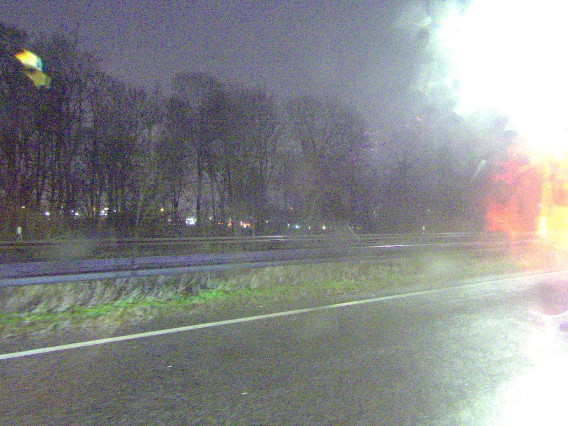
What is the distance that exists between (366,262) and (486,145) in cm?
5751

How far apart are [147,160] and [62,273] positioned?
59.5ft

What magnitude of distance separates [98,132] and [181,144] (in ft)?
64.4

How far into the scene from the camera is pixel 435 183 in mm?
55865

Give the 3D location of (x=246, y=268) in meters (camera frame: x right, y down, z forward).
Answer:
(-0.80, 1.12, 7.33)

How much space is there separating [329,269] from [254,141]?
17834 millimetres

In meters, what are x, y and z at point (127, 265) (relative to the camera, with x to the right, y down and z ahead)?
(-2.52, 0.81, 5.51)

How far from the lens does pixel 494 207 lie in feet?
124

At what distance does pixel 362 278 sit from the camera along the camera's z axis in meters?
7.96

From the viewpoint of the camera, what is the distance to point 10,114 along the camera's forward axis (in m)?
24.3

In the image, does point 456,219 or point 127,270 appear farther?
point 456,219

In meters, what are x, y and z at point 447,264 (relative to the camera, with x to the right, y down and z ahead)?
(4.60, 1.40, 10.08)

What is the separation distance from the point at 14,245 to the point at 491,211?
41008 millimetres

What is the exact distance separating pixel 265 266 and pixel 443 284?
12.5 ft

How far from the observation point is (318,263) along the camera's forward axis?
26.1 feet

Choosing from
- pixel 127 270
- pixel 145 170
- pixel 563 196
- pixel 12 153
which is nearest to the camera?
pixel 127 270

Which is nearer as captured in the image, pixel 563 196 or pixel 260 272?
pixel 260 272

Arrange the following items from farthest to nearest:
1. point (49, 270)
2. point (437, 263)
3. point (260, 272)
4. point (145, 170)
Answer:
point (145, 170) → point (437, 263) → point (260, 272) → point (49, 270)

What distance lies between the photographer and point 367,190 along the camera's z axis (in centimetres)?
6677

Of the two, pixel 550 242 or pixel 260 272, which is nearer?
pixel 260 272

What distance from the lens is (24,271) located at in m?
4.74

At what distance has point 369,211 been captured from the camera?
2584 inches

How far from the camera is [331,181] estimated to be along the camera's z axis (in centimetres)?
2594
